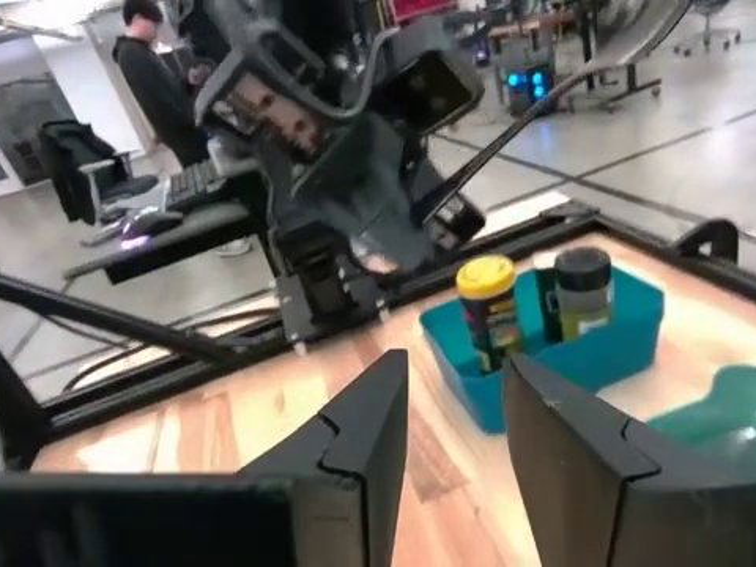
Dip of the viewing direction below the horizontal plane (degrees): 27 degrees
